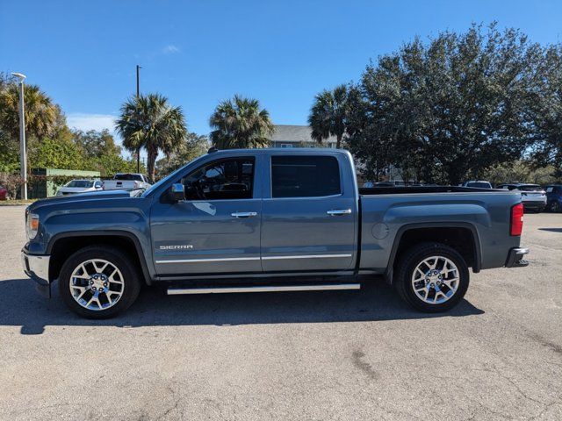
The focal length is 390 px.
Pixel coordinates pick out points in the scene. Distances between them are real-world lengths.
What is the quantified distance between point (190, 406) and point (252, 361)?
78cm

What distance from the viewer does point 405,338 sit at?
13.1 ft

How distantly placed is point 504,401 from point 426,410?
63 centimetres

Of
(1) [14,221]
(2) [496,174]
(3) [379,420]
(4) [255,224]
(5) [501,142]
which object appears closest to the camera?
(3) [379,420]

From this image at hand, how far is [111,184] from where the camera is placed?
21422mm

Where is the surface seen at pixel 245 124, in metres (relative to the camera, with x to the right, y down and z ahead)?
(-2.74, -6.59, 29.98)

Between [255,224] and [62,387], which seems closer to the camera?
[62,387]

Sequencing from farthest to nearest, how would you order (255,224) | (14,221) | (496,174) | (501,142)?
(496,174), (501,142), (14,221), (255,224)

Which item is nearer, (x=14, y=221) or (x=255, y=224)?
(x=255, y=224)

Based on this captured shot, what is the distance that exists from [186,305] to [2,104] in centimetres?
2588

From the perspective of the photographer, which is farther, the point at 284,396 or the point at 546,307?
the point at 546,307

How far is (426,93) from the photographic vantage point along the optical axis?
72.9ft

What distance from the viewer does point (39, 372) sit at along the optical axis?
3309 mm

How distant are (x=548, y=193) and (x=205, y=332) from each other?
2414 centimetres

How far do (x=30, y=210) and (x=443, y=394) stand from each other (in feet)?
15.0

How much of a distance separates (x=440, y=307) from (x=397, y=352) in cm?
126

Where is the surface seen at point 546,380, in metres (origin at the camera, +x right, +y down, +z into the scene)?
(2.15, 1.38, 3.16)

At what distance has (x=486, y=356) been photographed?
3.58m

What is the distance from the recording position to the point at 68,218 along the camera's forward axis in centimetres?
428

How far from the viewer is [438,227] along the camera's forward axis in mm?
4617

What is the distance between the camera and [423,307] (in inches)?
181

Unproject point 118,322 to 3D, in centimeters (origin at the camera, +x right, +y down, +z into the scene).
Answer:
(-183, 126, 439)

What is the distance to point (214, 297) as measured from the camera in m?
5.25
